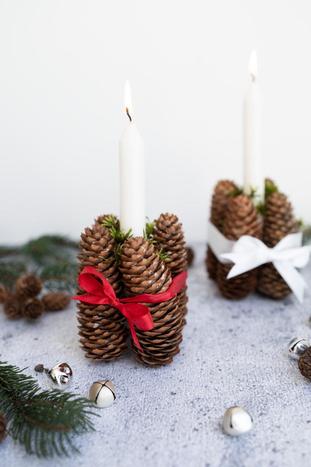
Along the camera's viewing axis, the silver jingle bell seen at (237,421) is 32.8 cm out.
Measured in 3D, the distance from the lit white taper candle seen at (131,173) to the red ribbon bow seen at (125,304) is 11.2 cm.
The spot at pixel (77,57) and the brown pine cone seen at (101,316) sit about 41.5 cm from each other.
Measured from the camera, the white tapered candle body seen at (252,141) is 52.3 cm away.
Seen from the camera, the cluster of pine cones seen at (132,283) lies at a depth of 38.8 cm.
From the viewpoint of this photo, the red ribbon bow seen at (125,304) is 39.0 cm away.
